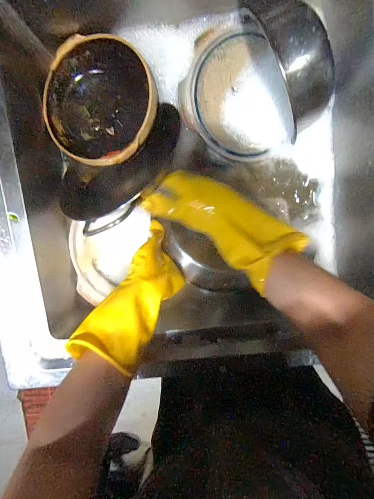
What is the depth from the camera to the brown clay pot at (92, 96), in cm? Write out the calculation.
Edges: (100, 33), (100, 167)
True size parallel to the image plane ≈ 23.9 cm
Size in the image = 167 − 33 = 134 px
Focal length ≈ 240 px
Depth = focal length × true size / size in the image = 240 × 23.9 / 134 = 42.8 cm
